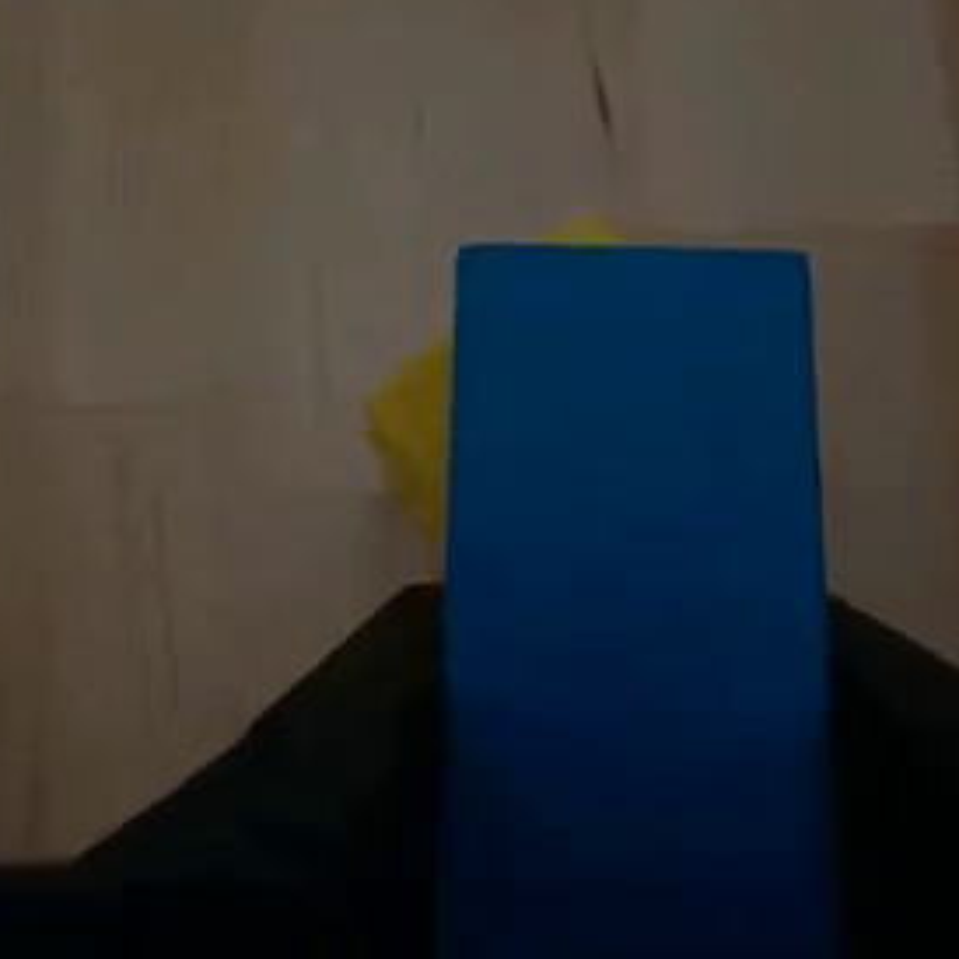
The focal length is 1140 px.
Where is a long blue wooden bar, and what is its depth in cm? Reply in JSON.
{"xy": [635, 621], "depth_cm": 9.1}
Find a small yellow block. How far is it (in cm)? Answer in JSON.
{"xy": [411, 418], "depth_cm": 12.9}
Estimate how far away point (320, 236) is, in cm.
14.4
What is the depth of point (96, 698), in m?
0.129
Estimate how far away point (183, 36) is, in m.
0.151
